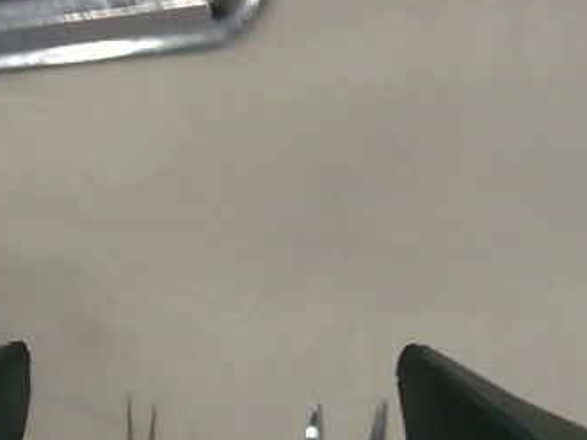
In terms of distance to the camera, between the surface at (552, 123) and the surface at (95, 189) the larger belongs to the surface at (95, 189).
In terms of distance to the camera, between the surface at (121, 285) and the surface at (543, 310) the larger belongs to the surface at (121, 285).
The surface at (146, 2) lies at roughly 0.342 m from the camera.
Relative to the camera, the surface at (88, 11) sits at a depth of 0.351 m.
The z-distance from the camera to the surface at (374, 57) is 0.322 m.
